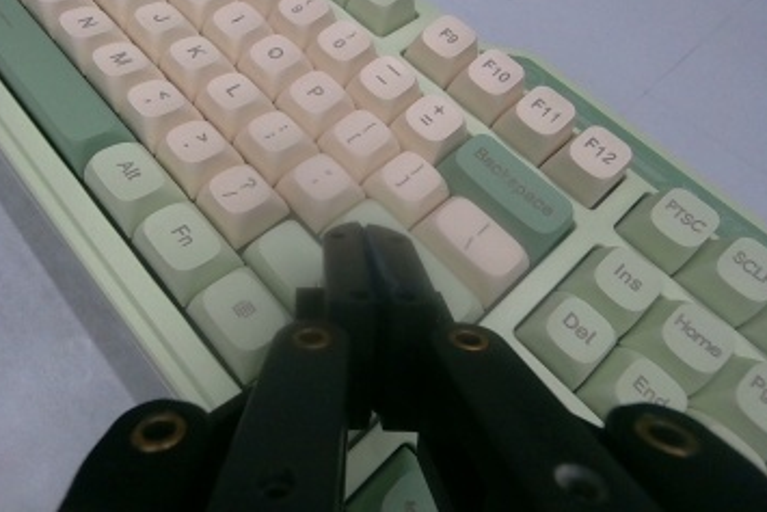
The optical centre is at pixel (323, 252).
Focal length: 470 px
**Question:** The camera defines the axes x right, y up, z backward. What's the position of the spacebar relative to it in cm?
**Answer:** (-6.5, 3.5, -12.3)

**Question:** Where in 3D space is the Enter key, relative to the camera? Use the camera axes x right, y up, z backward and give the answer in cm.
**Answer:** (4.5, 2.0, -12.4)

